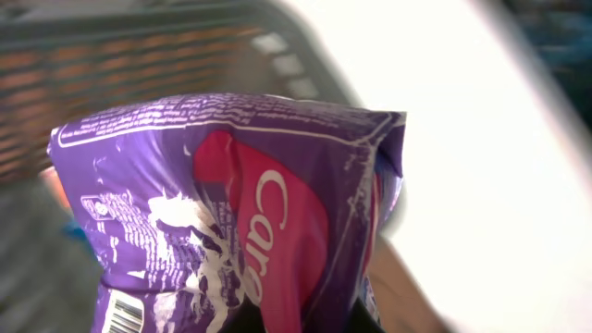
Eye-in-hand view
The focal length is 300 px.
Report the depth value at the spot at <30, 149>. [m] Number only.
0.318
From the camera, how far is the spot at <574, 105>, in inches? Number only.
17.8
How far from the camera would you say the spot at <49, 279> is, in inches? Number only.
13.5
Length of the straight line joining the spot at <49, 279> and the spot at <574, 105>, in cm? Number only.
75.1
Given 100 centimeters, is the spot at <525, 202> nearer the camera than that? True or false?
true
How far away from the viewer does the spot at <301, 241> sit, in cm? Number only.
6.5
